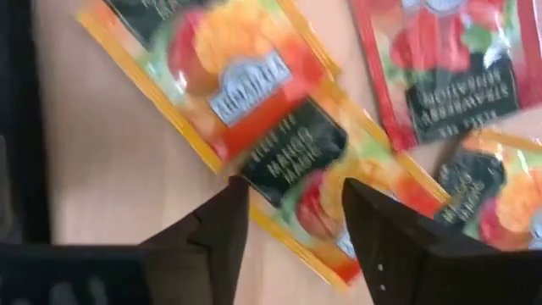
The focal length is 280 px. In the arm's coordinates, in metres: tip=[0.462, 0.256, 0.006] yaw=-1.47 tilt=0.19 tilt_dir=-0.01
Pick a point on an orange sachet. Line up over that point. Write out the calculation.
Orange sachet: at (322, 183)
Where the gripper would land: (294, 194)
Gap right in the picture ≈ 0.012 m
Gap up in the picture ≈ 0.005 m
Picture right, in the arm's axes = (cos(yaw), sin(yaw)) = (cos(-1.47), sin(-1.47)) = (0.101, -0.995)
Picture up, in the arm's axes = (-sin(yaw), cos(yaw)) = (0.995, 0.101)
Move = gap right · picture right + gap up · picture up = 0.012 · (0.101, -0.995) + 0.005 · (0.995, 0.101) = (0.006, -0.011) m
New position = tip + move = (0.462, 0.256) + (0.006, -0.011) = (0.468, 0.245) m
Distance to move = √(0.006² + (-0.011)²) = 0.013 m
Lined up to begin with (within 0.02 m)? 0.013 < 0.02, so yes
